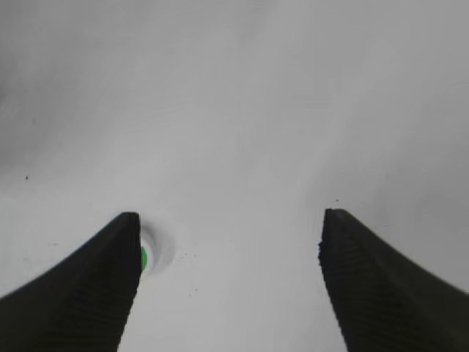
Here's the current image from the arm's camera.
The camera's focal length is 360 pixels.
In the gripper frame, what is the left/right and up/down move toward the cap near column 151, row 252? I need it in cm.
4.7 centimeters left and 6.3 centimeters down
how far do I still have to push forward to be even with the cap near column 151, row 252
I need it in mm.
73 millimeters
